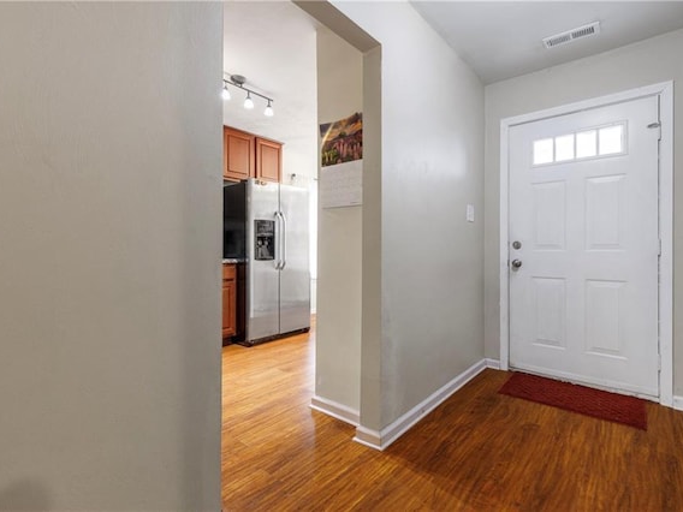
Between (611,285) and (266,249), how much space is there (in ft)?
10.5

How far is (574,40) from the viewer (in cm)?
244

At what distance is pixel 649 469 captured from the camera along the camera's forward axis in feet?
5.43

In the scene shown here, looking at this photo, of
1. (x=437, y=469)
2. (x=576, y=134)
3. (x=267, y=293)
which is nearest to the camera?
(x=437, y=469)

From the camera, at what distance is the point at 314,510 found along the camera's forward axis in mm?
1356

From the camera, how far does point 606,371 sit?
102 inches

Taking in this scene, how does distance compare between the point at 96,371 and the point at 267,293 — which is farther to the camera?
the point at 267,293

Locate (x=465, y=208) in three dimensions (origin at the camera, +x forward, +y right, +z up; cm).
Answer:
(278, 99, 38)

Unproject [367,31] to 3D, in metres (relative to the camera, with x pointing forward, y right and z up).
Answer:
(1.71, 0.13, 1.11)

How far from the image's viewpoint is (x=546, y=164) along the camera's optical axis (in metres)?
2.83

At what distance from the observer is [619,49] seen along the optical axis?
2.55 metres

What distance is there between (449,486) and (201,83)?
71.9 inches

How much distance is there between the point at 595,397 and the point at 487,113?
240 centimetres

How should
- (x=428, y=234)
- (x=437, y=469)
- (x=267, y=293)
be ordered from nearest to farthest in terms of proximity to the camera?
(x=437, y=469)
(x=428, y=234)
(x=267, y=293)

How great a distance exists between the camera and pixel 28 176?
0.73m

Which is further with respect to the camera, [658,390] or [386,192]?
[658,390]

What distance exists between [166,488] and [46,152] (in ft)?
3.03

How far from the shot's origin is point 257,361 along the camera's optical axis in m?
3.21

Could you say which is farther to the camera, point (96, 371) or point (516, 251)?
point (516, 251)

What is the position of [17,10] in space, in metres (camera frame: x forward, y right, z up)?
(0.71, -0.69, 0.52)

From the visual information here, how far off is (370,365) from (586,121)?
248 cm

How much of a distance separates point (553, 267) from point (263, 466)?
253 cm

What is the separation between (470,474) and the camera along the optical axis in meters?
1.59
